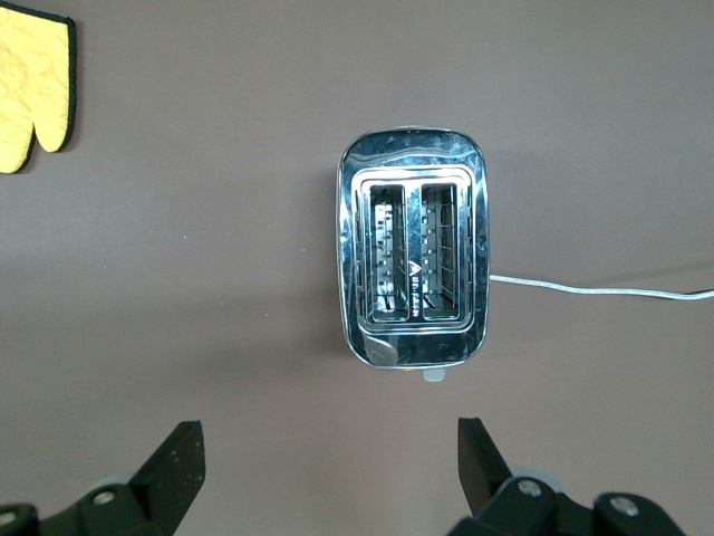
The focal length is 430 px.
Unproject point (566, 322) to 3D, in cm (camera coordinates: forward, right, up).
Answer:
(62.0, 29.8, -7.6)

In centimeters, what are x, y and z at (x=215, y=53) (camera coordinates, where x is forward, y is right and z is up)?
(59.6, -20.0, 30.1)

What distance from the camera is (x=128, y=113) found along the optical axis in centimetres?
60.6

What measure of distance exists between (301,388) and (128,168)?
0.404 metres

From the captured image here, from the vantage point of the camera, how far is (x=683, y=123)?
1.928ft

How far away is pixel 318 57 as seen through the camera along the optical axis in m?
0.593

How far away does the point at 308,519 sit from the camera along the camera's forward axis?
2.167 feet

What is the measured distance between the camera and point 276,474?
65.4 cm

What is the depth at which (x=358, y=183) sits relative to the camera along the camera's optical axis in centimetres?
43.3

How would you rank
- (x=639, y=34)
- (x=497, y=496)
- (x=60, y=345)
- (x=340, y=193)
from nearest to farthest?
(x=497, y=496), (x=340, y=193), (x=639, y=34), (x=60, y=345)

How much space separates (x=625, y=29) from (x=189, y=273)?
0.692 metres

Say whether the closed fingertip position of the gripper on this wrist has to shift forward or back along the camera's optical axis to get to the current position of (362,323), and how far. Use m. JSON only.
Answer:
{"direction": "forward", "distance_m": 0.283}

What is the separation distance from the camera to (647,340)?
24.39 inches

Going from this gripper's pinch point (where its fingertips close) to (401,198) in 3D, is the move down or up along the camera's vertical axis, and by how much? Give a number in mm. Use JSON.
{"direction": "up", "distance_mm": 137}

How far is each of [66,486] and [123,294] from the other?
12.62 inches

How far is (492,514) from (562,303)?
0.584m

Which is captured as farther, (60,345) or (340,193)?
(60,345)

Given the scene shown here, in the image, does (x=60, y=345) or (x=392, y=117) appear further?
(x=60, y=345)

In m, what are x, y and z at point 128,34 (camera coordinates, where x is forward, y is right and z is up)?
(0.597, -0.322, 0.329)

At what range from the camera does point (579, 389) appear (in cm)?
63.0

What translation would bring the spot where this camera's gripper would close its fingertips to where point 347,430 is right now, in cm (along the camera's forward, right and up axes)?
(48.1, -0.7, -18.1)

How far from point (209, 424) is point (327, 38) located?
58.5cm

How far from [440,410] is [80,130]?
0.659 m

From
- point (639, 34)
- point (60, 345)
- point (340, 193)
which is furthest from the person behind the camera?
point (60, 345)

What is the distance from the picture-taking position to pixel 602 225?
0.605 metres

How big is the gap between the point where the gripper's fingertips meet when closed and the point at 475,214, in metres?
0.320

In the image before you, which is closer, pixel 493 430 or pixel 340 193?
pixel 340 193
